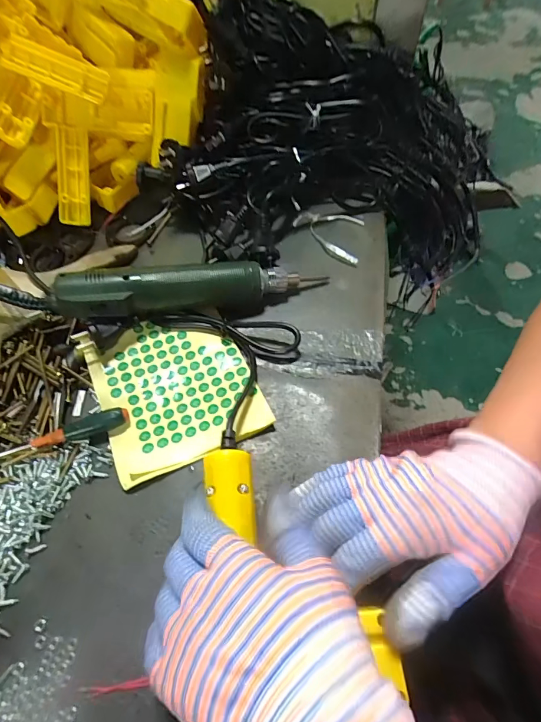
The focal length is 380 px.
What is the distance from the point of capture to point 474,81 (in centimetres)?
226.4

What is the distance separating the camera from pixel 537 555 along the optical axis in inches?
8.77

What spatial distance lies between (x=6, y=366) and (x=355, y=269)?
1.137 ft

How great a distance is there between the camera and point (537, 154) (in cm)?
183.7

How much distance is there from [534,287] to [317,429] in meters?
1.430

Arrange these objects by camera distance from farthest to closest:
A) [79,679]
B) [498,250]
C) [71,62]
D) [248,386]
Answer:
[498,250], [71,62], [248,386], [79,679]

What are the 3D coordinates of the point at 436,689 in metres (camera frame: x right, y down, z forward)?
(0.111, 0.220, 0.250)

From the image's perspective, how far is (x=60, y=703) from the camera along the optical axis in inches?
8.34

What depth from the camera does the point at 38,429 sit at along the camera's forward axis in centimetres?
31.1

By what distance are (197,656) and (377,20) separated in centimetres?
63.3

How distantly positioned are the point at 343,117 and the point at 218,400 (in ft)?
1.138

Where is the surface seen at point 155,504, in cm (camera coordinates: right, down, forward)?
(-8.8, 10.9, 27.9)

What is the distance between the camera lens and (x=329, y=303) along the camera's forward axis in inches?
15.42

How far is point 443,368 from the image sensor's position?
1254 millimetres

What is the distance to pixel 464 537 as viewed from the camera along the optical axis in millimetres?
205

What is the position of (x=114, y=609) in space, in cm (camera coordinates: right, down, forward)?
(-10.5, 16.7, 24.1)

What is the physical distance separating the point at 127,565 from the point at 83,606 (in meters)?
0.036

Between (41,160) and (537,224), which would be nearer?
(41,160)

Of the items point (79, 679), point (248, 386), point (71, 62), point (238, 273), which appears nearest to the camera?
point (79, 679)

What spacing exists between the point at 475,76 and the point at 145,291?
2.728 meters

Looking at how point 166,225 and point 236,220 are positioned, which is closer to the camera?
point 236,220

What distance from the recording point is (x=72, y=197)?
1.427ft

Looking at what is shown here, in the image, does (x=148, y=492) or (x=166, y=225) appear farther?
(x=166, y=225)
